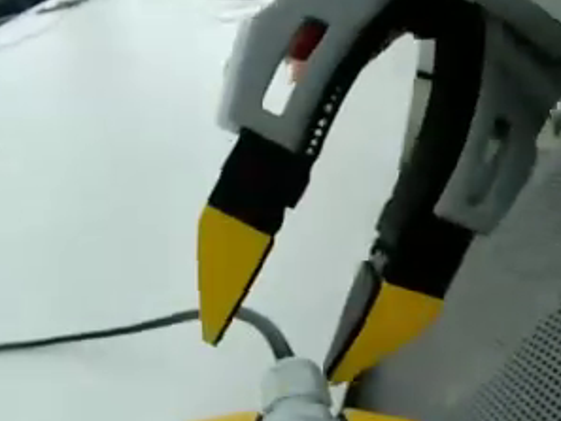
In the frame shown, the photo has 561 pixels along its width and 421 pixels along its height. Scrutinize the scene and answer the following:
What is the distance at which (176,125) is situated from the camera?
1.579 feet

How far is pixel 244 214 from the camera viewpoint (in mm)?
108

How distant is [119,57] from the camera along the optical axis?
0.641 meters

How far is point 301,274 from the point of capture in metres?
0.331

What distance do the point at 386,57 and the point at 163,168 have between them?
0.445 m

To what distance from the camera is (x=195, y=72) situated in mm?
587

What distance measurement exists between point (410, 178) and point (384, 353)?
0.055m

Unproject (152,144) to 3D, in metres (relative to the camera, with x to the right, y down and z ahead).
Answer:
(-0.153, -0.079, 0.455)

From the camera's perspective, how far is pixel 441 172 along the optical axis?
99 mm

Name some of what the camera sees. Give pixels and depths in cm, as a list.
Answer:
- gland [297,410]: 9.7 cm

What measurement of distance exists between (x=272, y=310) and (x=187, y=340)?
7.0cm

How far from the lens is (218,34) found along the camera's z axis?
70.3 centimetres

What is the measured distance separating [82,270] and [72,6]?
1011 mm

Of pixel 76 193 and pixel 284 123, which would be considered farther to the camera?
pixel 76 193

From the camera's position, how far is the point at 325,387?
105 millimetres

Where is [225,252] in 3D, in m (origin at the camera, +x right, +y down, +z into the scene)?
(-0.015, 0.012, 0.112)

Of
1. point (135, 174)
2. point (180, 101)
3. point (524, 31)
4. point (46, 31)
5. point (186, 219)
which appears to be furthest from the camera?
point (46, 31)

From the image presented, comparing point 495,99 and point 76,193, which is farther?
point 76,193
